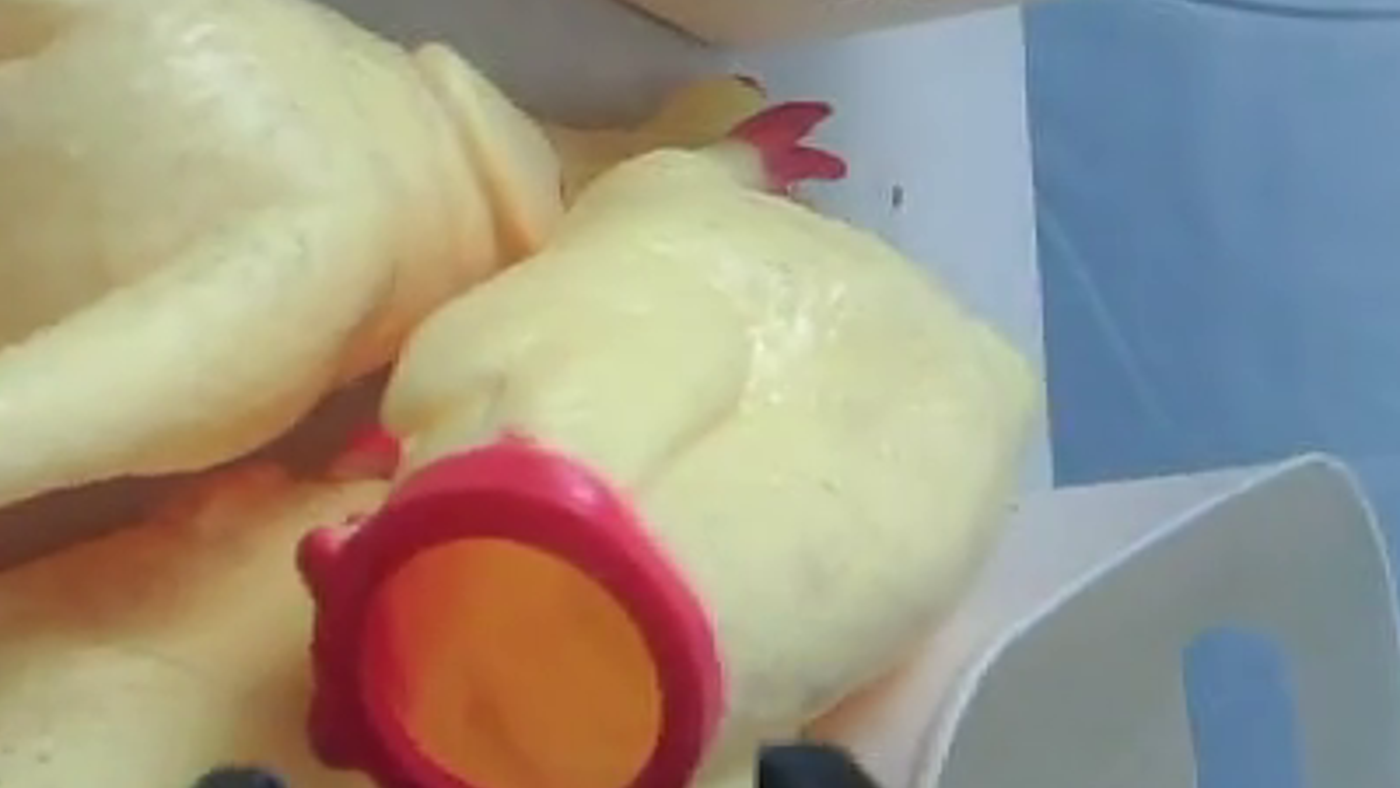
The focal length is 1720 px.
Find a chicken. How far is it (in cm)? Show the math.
Location: (712, 443)
Opposite edges: (462, 300), (806, 719)
Size in the image = sqrt((806 - 462)^2 + (719 - 300)^2) = 542 px
Actual size: about 6.6 cm
Distance = focal length * actual size / size in the image = 1720 * 6.6 / 542 = 20.9 cm
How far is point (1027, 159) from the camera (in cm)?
64.3
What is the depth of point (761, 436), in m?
0.214
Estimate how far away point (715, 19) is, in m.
0.431
